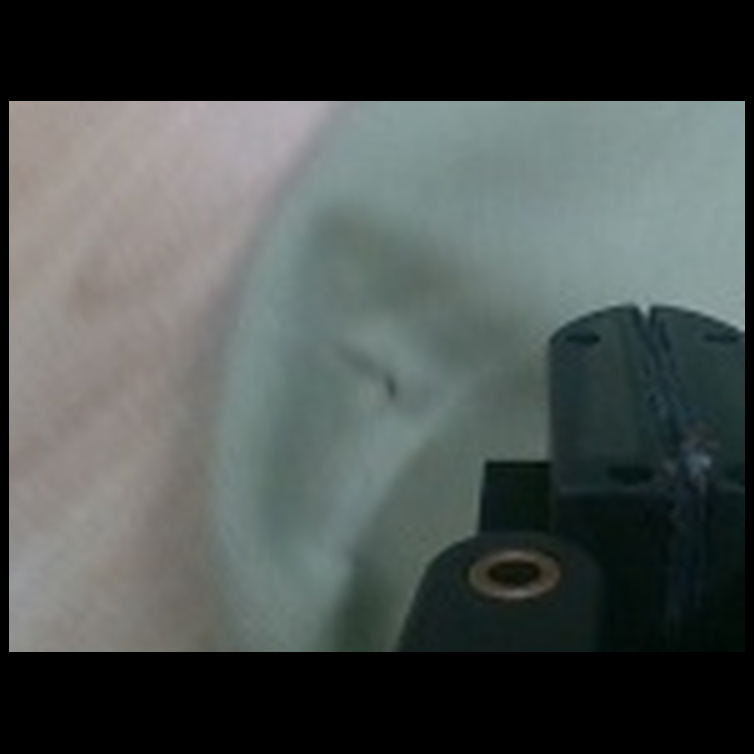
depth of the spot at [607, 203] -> 0.124 metres
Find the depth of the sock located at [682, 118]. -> 0.129 metres
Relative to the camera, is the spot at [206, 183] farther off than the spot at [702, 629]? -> yes
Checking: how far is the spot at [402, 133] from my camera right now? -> 0.127 metres
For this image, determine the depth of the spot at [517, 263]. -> 0.106 metres
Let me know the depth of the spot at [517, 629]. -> 0.064 metres
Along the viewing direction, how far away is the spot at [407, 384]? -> 0.103 metres
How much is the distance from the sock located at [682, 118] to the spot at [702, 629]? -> 0.075 metres
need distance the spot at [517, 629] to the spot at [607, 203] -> 0.072 metres
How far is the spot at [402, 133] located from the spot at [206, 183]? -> 0.023 metres
